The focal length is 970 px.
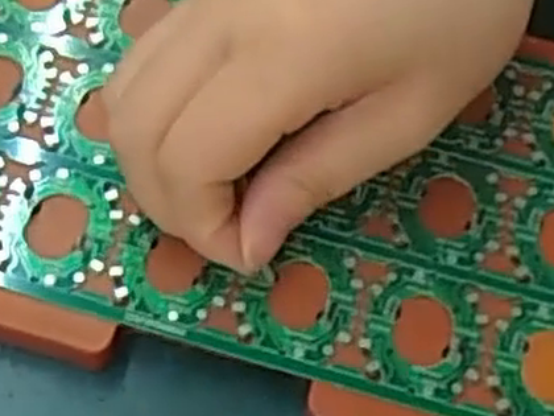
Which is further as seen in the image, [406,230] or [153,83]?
[406,230]

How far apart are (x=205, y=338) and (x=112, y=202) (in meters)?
0.047

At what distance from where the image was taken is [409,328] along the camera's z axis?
26.1cm

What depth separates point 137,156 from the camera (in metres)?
0.236

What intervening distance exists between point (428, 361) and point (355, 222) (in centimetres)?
4.3

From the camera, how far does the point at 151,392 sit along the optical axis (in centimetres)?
26.1

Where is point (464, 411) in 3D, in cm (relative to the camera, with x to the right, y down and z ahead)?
(4.8, 5.2, 25.2)

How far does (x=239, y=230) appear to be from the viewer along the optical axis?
24.2 centimetres

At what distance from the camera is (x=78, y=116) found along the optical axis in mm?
281

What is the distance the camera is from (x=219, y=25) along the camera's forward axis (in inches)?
8.86

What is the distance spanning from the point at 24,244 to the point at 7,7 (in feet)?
0.272

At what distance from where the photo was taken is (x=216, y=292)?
10.20 inches

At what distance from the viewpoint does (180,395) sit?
0.858ft

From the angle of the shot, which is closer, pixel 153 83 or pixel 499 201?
pixel 153 83

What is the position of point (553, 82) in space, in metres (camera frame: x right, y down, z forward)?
(0.085, -0.039, 0.306)

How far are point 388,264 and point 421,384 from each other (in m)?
0.035

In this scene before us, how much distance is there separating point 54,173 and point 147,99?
0.168 ft

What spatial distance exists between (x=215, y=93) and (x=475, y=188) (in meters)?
0.096

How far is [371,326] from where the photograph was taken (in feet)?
0.852

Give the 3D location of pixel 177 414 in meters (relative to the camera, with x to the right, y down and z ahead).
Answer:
(-0.027, 0.055, 0.259)
